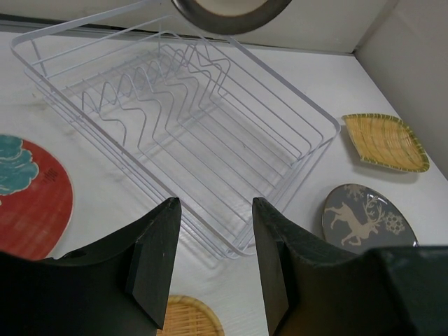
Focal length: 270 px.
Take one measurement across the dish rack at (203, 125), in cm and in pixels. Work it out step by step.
Physical size ≈ 46.4 cm
Opposite edges: (67, 22), (290, 200)
Size in the image = √((290 - 67)² + (200 - 22)²) = 285 px
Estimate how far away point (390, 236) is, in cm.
51.9
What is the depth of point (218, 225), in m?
0.425
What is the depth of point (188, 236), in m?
0.402
